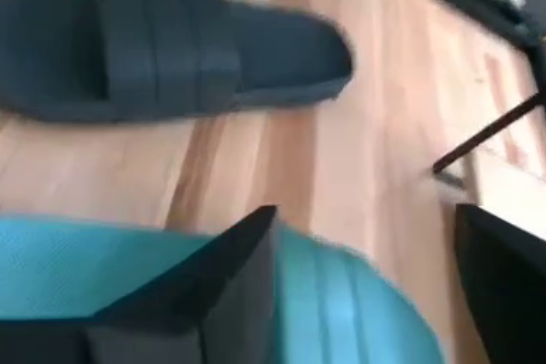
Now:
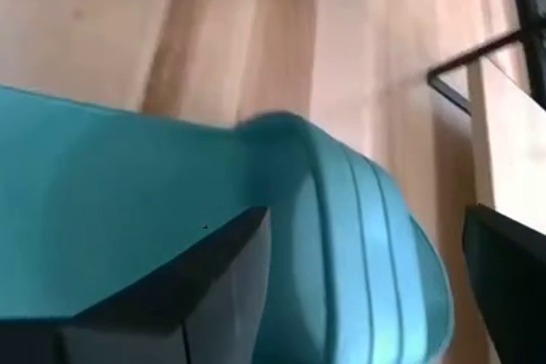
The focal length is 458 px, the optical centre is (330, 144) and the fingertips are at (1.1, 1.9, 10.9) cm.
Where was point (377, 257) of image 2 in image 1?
[341, 330]
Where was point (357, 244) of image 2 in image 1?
[315, 319]
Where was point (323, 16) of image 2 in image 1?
[324, 134]
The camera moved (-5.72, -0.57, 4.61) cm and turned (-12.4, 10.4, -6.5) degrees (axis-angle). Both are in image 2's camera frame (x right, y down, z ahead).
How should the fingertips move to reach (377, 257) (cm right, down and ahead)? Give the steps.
In image 1: (341, 330)
Lens distortion: small
Without the rotation = (341, 330) rotated by (12.4, -10.4, 6.5) degrees = (244, 220)
Disparity in x = 244 - 377 = -133 px
Pixels from centre = 244 - 330 = -86 px
Depth = (focal length * move right - pixels from centre * move ahead) / disparity = (458 * (-5.72) - (-86) * 4.61) / (-133) = (-2619.76 - (-396.46)) / (-133) = -2223.3 / (-133) = 16.7 cm
Right of the camera = (x - centre x) * depth / focal length = (377 - 330) * 16.7 / 458 = 1.7 cm
Down from the camera = (y - centre y) * depth / focal length = (257 - 144) * 16.7 / 458 = 4.1 cm
From the fingertips = (right, down, depth) - fingertips = (1.7, 4.1, 16.7) - (1.1, 1.9, 10.9) = (0.6, 2.2, 5.8) cm
Between the fingers? no
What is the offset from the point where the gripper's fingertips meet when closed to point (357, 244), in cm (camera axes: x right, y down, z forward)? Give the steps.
In image 1: (315, 319)
Lens distortion: small
Without the rotation = (315, 319) rotated by (12.4, -10.4, 6.5) degrees = (220, 208)
Disparity in x = 220 - 357 = -137 px
Pixels from centre = 220 - 330 = -110 px
Depth = (focal length * move right - pixels from centre * move ahead) / disparity = (458 * (-5.72) - (-110) * 4.61) / (-137) = (-2619.76 - (-507.1)) / (-137) = -2112.66 / (-137) = 15.4 cm
Right of the camera = (x - centre x) * depth / focal length = (357 - 330) * 15.4 / 458 = 0.9 cm
Down from the camera = (y - centre y) * depth / focal length = (244 - 144) * 15.4 / 458 = 3.4 cm
From the fingertips = (right, down, depth) - fingertips = (0.9, 3.4, 15.4) - (1.1, 1.9, 10.9) = (-0.2, 1.5, 4.5) cm
Between the fingers? no
